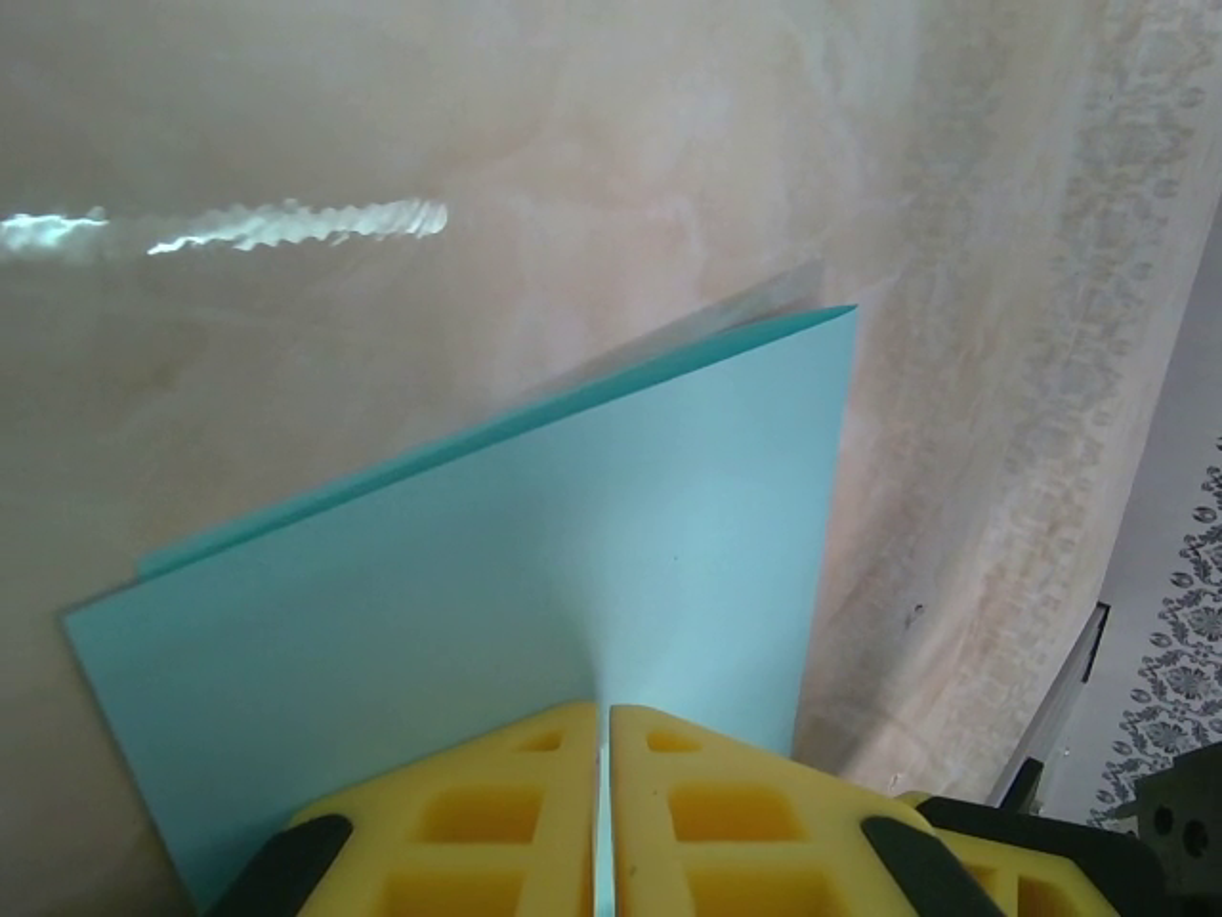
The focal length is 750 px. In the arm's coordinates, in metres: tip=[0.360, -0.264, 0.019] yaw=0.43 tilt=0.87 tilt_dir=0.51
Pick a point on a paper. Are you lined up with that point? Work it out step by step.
Paper: at (617, 545)
Where the gripper would land, going straight down: (588, 728)
Gap right in the image ≈ 0.005 m
Gap up in the image ≈ 0.025 m
Image right, in the arm's axes = (cos(yaw), sin(yaw)) = (cos(0.43), sin(0.43)) = (0.909, 0.417)
Image up, in the arm's axes = (-sin(yaw), cos(yaw)) = (-0.417, 0.909)
Move = gap right × image right + gap up × image up = 0.005 × (0.909, 0.417) + 0.025 × (-0.417, 0.909) = (-0.006, 0.025) m
Target = tip + move = (0.360, -0.264) + (-0.006, 0.025) = (0.354, -0.239) m
Distance to move = √((-0.006)² + 0.025²) = 0.026 m
Lined up (within 0.02 m)? 0.026 ≥ 0.02, so no
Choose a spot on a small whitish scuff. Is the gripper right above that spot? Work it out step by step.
Small whitish scuff: at (73, 239)
Where the gripper would land, going straight down: (588, 728)
Gap right in the image ≈ -0.041 m
Gap up in the image ≈ 0.063 m
Image right, in the arm's axes = (cos(yaw), sin(yaw)) = (cos(0.43), sin(0.43)) = (0.909, 0.417)
Image up, in the arm's axes = (-sin(yaw), cos(yaw)) = (-0.417, 0.909)
Move = gap right × image right + gap up × image up = -0.041 × (0.909, 0.417) + 0.063 × (-0.417, 0.909) = (-0.064, 0.040) m
Target = tip + move = (0.360, -0.264) + (-0.064, 0.040) = (0.296, -0.224) m
Distance to move = √((-0.064)² + 0.040²) = 0.075 m
Lined up (within 0.02 m)? 0.075 ≥ 0.02, so no
